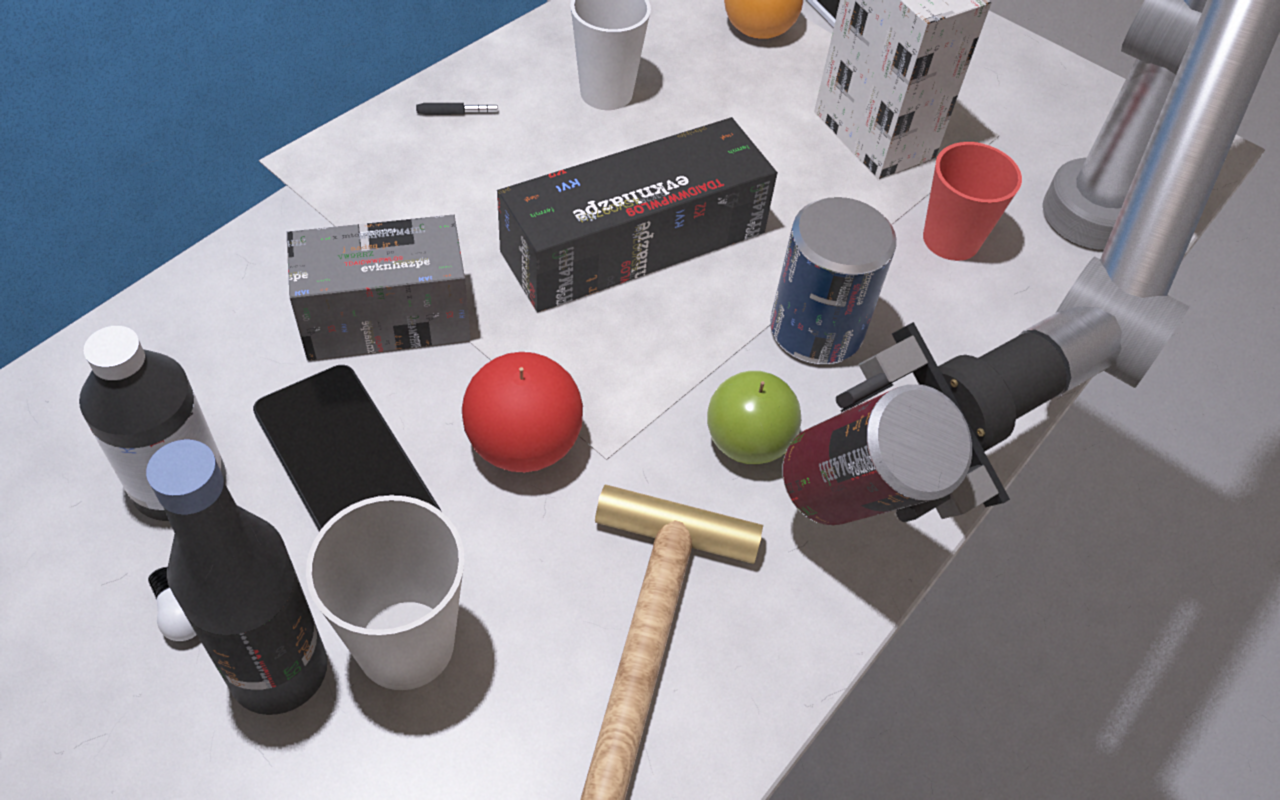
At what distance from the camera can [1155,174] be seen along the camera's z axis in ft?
2.430

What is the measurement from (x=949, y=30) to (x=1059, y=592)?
3.960 feet

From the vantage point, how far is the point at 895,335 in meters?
0.728

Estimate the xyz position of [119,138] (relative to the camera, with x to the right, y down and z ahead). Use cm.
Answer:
(-53.3, -26.8, 117.8)

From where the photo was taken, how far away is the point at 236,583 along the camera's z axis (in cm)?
57.4

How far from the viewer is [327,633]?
0.726 meters

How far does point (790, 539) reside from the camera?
787 mm

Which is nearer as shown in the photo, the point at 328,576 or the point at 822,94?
the point at 328,576

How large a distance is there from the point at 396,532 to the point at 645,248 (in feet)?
1.058

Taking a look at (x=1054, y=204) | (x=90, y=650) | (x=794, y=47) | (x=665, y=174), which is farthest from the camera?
(x=794, y=47)

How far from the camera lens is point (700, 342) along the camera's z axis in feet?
2.891

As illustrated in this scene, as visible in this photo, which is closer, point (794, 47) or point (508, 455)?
point (508, 455)

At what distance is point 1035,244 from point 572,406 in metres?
0.450

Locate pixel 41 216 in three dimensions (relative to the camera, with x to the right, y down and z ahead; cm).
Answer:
(-60.2, -18.5, 115.7)

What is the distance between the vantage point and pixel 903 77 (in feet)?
3.013

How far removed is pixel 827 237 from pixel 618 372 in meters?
0.183

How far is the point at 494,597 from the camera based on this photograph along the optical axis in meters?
0.748

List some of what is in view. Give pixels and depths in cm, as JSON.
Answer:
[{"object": "cup", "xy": [390, 587], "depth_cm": 72.1}]
